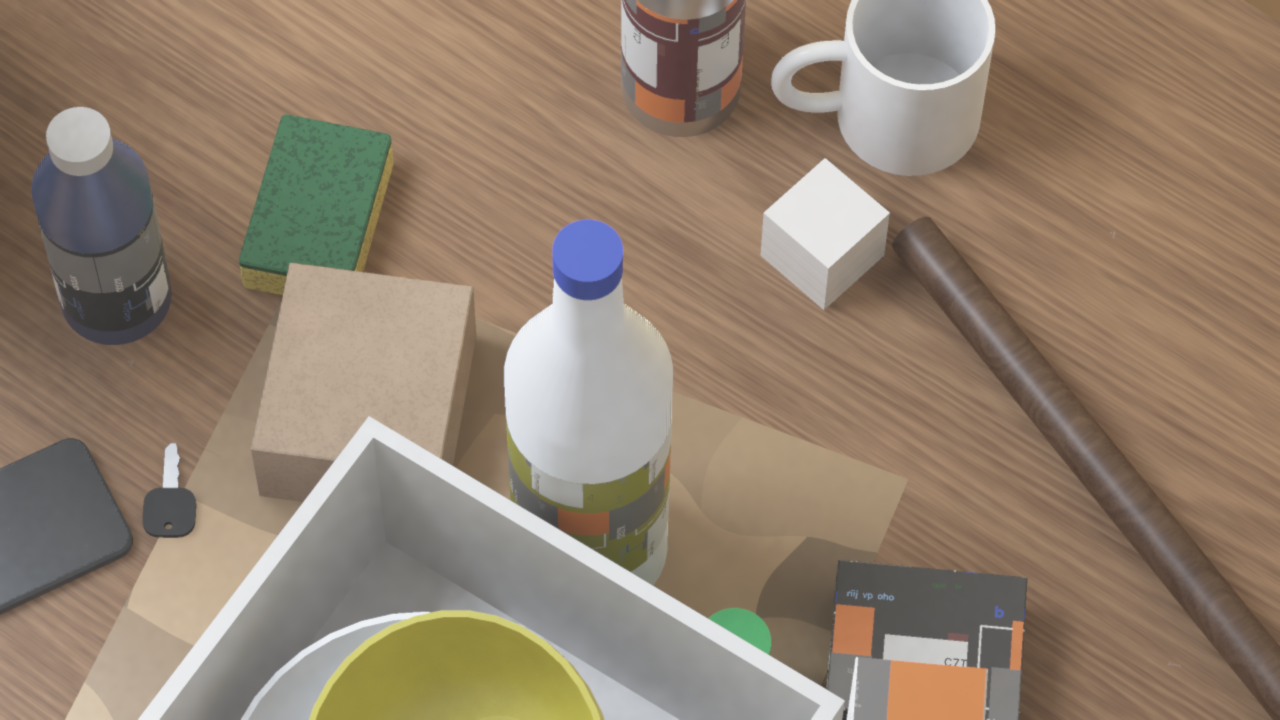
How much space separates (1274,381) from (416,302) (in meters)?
0.433

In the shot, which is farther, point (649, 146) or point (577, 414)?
point (649, 146)

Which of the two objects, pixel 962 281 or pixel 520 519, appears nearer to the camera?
pixel 520 519

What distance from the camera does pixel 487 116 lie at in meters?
2.053

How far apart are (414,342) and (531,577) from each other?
144 millimetres

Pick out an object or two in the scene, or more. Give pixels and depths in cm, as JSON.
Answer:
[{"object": "key", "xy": [169, 503], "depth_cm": 194.7}, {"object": "bottle", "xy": [592, 409], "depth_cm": 174.4}]

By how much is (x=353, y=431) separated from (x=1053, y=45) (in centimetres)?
44.0

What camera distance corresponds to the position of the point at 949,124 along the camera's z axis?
2000mm

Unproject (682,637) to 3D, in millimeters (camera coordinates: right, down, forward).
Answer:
(19, 127, 1808)

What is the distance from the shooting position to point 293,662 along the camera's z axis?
1.823 m

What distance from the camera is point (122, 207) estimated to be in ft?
6.195

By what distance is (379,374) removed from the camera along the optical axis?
1923 mm

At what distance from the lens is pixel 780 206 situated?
6.492ft

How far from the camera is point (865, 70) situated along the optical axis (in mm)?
1971

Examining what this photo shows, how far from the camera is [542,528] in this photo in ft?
5.951

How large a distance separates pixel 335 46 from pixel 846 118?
27.2 cm

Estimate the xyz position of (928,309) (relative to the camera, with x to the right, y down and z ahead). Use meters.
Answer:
(0.146, -0.026, 2.003)

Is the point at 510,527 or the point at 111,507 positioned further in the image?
the point at 111,507
